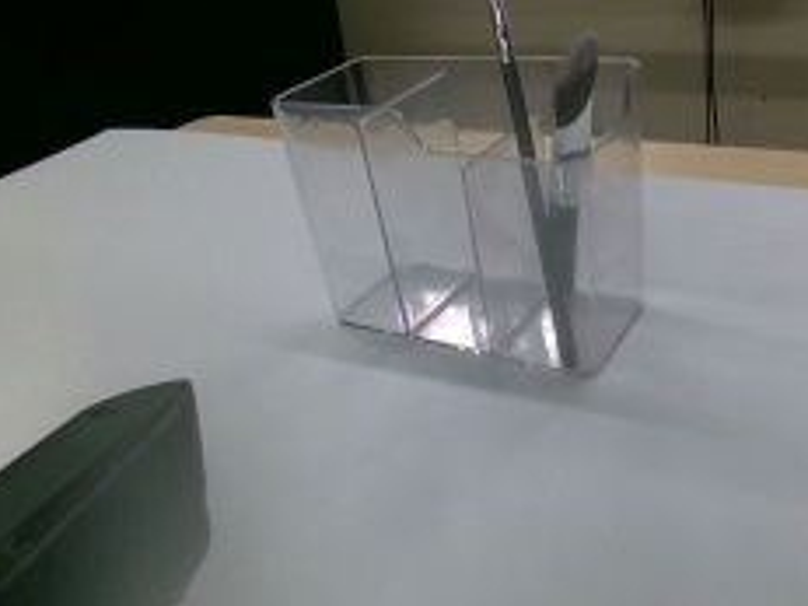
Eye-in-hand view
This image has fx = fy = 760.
Compare the depth of the make-up brush and the organiser. Which is farther?
A: the organiser
B: the make-up brush
A

Teleop here, how wide is the organiser so I can set the jaws?
A: 70 mm
B: 253 mm
C: 133 mm
D: 37 mm
C

How much distance lies between the make-up brush seen at [564, 131] and the thin dark stick seen at [519, 131], point to point?
A: 60 mm
B: 105 mm
C: 34 mm
A

Estimate depth: the thin dark stick.
A: 98 mm
B: 282 mm
C: 166 mm
B

